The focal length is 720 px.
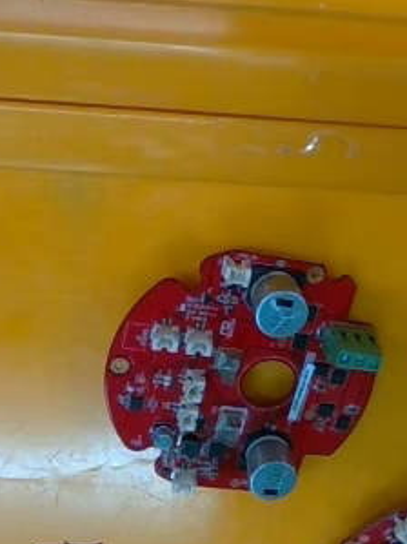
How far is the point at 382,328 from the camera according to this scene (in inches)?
9.48

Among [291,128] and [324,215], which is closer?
[291,128]

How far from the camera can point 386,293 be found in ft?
0.773

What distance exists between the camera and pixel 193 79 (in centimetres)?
15.4

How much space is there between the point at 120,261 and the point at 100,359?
3.8cm

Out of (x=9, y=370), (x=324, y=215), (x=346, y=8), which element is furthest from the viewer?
(x=9, y=370)

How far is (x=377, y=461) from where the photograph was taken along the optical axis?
0.262 meters

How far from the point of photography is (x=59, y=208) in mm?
234

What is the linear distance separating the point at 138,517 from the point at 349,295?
0.121 m

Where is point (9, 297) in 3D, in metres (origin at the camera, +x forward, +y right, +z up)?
(0.249, -0.065, -0.008)

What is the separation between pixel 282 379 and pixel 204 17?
123mm

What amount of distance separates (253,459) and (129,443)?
0.042m

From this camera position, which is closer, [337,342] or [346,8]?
[346,8]

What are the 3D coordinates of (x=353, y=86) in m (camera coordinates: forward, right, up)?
(0.151, 0.033, 0.040)

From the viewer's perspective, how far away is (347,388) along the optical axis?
0.811ft

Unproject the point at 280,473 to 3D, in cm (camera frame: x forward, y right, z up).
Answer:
(24.1, 2.6, -6.7)

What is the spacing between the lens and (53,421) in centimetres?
26.6

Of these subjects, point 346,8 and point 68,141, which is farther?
point 346,8

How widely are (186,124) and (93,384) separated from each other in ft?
0.424

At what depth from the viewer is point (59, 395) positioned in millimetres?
262

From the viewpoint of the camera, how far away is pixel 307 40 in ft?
0.544

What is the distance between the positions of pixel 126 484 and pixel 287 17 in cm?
17.7

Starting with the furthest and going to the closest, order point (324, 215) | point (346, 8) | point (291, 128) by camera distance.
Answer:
point (324, 215) > point (346, 8) > point (291, 128)
